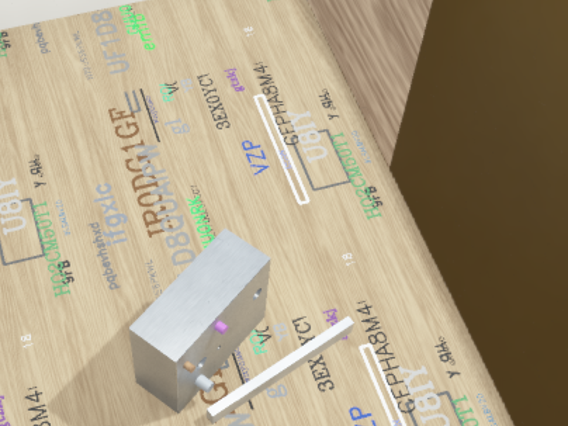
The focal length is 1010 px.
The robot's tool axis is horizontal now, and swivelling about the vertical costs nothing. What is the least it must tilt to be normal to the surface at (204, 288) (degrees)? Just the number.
90
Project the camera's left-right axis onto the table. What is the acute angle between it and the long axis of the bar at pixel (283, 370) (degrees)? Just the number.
38
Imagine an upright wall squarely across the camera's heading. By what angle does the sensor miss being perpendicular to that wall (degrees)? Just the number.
36
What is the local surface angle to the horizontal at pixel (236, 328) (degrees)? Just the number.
90
